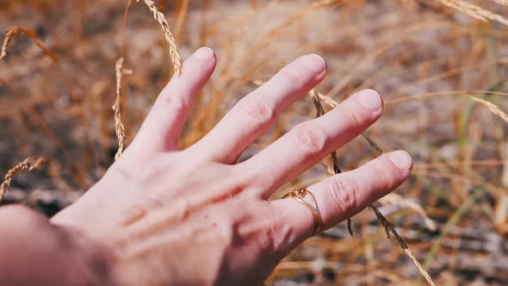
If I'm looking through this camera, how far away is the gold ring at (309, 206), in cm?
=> About 32.5 cm.
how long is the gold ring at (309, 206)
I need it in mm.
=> About 20 mm.
